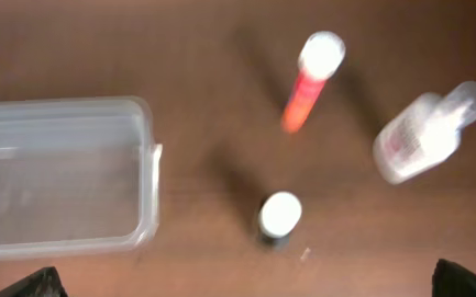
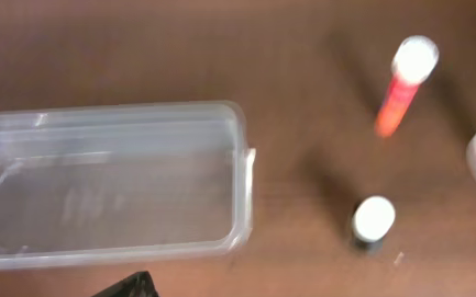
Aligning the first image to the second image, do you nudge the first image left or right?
right
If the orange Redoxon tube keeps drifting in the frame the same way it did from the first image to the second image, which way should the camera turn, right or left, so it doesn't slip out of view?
right
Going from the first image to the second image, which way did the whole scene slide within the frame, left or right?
right
